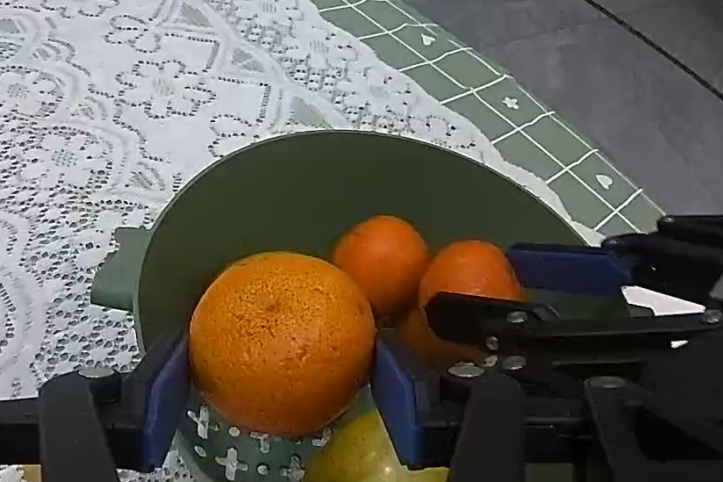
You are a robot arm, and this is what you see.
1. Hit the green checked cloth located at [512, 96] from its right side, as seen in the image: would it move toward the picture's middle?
Yes
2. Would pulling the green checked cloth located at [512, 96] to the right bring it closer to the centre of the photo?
No
